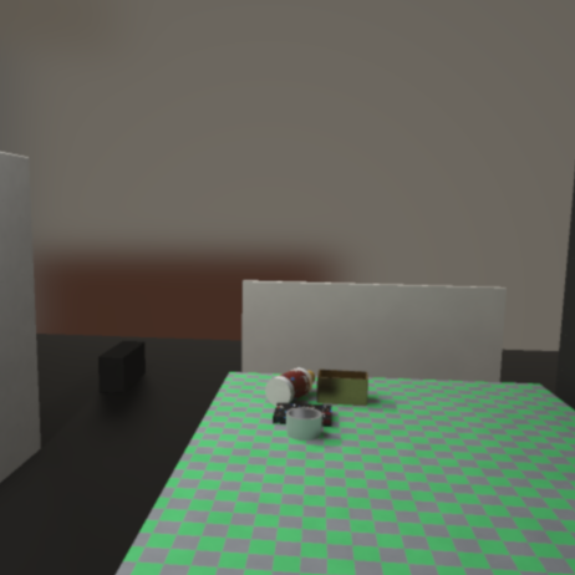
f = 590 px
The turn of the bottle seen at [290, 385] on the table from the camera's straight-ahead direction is 30°.
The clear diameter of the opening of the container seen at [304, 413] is 54mm.
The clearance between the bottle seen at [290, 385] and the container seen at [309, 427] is 104mm.
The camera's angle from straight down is 83°.
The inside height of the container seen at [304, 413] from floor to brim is 33mm.
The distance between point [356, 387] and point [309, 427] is 224mm.
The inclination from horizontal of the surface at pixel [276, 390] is 90°.
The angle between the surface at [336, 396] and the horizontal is 90°.
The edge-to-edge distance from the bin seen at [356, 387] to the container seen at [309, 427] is 148mm.
